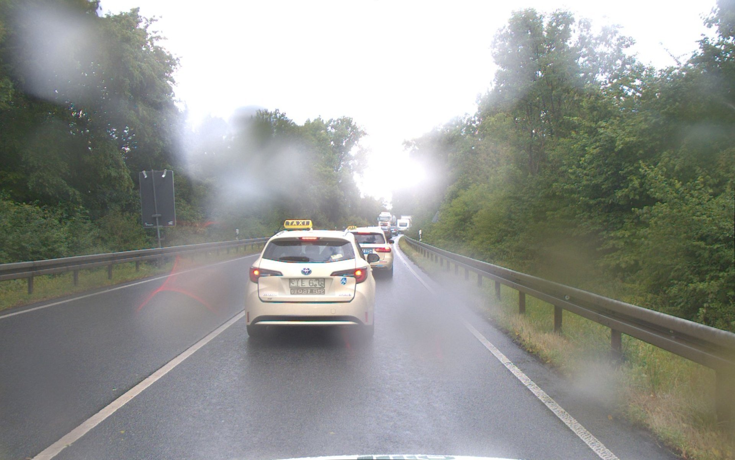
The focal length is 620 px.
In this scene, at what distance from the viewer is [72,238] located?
1844 centimetres

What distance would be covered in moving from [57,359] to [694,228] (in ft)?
31.9

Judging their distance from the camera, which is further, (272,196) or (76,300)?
(272,196)

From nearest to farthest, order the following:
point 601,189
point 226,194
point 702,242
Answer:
point 702,242 → point 601,189 → point 226,194

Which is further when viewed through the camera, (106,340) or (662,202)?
(662,202)

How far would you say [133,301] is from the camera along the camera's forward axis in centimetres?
1282

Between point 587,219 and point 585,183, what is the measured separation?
3.29 ft

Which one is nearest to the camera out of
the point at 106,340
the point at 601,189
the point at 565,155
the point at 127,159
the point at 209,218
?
the point at 106,340

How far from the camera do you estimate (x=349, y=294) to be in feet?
25.1

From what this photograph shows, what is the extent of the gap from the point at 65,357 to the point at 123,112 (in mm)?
16986

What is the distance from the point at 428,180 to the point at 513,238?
122 ft

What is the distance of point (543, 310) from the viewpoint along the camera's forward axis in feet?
36.8

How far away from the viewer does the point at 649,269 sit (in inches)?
500

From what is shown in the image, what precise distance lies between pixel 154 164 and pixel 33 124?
8.15m

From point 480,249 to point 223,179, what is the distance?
25.6m

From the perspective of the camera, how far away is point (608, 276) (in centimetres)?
1525

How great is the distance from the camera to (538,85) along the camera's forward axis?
20.4 m

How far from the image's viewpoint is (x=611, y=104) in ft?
68.7

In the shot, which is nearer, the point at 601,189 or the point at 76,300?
the point at 76,300

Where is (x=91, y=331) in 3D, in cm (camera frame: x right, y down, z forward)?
(-414, 147, 907)

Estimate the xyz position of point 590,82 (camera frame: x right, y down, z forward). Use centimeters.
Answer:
(694, -437, 1976)

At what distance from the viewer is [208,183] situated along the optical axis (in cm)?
4357

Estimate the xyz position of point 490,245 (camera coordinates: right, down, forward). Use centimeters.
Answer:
(501, 78, 2644)
